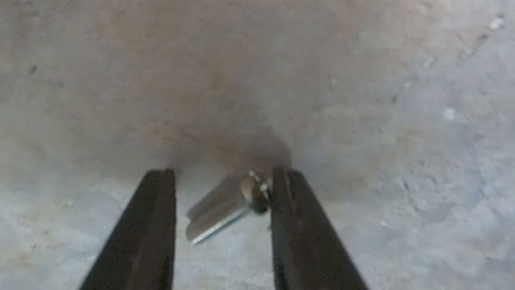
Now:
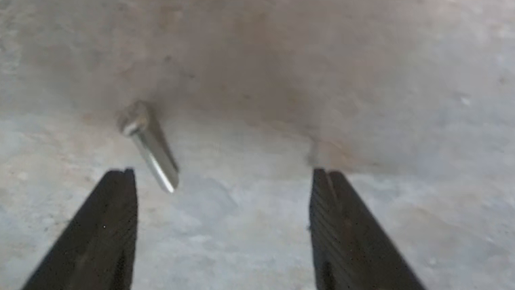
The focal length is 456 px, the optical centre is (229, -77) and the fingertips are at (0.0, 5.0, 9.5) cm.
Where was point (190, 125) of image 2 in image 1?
[68, 137]
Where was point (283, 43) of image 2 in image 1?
[146, 40]
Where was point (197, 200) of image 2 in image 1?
[90, 216]
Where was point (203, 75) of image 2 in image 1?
[73, 83]
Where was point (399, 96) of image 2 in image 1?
[271, 84]
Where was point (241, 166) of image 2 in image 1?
[127, 175]
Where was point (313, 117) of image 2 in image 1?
[190, 115]
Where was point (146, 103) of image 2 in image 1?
[19, 119]
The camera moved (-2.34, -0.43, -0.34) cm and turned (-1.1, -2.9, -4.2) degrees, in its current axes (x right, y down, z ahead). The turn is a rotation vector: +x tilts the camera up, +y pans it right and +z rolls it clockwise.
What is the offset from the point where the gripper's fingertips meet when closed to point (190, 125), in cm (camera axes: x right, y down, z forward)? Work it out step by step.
Same point in image 1: (68, 137)
Lens distortion: small
With the camera's turn undone = (68, 137) rotated by (1.1, 2.9, 4.2) degrees = (80, 112)
Disparity in x = 80 - 190 = -110 px
Pixels from centre = 80 - 229 = -149 px
Depth = (focal length * move right - pixels from centre * move ahead) / disparity = (456 * (-2.34) - (-149) * (-0.34)) / (-110) = (-1067.04 - 50.66) / (-110) = -1117.7 / (-110) = 10.2 cm
Right of the camera: about -0.9 cm
Down from the camera: about 4.2 cm
Offset = (right, down, depth) - fingertips = (-0.9, 4.2, 10.2) - (0.0, 5.0, 9.5) = (-0.9, -0.8, 0.7) cm
If I closed now, would that point be between the fingertips? maybe
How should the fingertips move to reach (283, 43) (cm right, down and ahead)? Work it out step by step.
Same point in image 1: (146, 40)
Lens distortion: small
With the camera's turn undone = (146, 40) rotated by (1.1, 2.9, 4.2) degrees = (162, 24)
Disparity in x = 162 - 283 = -121 px
Pixels from centre = 162 - 229 = -67 px
Depth = (focal length * move right - pixels from centre * move ahead) / disparity = (456 * (-2.34) - (-67) * (-0.34)) / (-121) = (-1067.04 - 22.78) / (-121) = -1089.82 / (-121) = 9.0 cm
Right of the camera: about 1.1 cm
Down from the camera: about 2.2 cm
Offset = (right, down, depth) - fingertips = (1.1, 2.2, 9.0) - (0.0, 5.0, 9.5) = (1.1, -2.8, -0.5) cm
If I closed now, would that point be between the fingertips? no
